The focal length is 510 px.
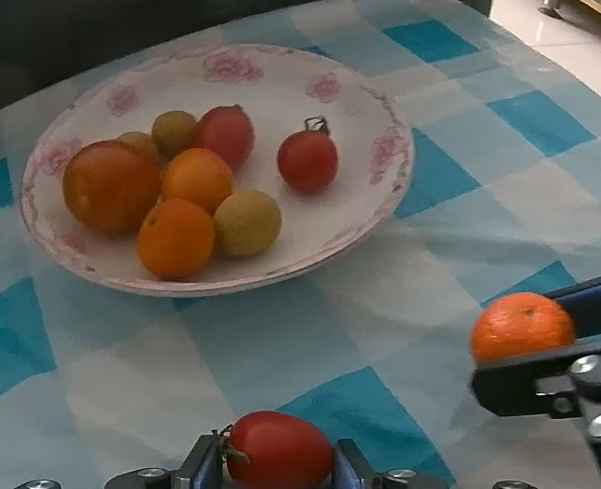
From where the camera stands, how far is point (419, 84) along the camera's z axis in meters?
0.322

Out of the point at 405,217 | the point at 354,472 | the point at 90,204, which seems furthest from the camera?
the point at 405,217

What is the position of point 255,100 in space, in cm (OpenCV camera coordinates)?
(-2.5, -8.4, 28.6)

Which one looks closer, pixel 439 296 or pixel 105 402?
pixel 105 402

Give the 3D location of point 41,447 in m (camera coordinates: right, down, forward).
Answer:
(-0.098, 0.073, 0.163)

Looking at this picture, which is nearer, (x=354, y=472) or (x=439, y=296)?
(x=354, y=472)

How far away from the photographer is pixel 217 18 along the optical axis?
356mm

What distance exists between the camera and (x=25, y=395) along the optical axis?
0.581 feet

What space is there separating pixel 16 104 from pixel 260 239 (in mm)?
235

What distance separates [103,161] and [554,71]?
0.331 metres

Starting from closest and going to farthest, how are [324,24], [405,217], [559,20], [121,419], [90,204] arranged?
[121,419], [90,204], [405,217], [324,24], [559,20]

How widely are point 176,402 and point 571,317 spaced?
0.145 m

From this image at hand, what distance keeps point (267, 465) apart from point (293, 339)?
0.070 metres

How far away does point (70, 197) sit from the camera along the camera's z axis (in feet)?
0.661

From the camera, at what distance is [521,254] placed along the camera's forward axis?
8.97 inches

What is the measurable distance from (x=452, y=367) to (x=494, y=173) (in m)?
0.126

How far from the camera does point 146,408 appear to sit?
0.176 metres

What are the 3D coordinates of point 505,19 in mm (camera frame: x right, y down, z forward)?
(535, -611, 1176)

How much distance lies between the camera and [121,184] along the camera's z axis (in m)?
0.203

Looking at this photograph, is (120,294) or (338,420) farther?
(120,294)

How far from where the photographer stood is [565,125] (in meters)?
0.300

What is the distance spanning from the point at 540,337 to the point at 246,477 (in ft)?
0.324

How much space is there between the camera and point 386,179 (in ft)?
0.727
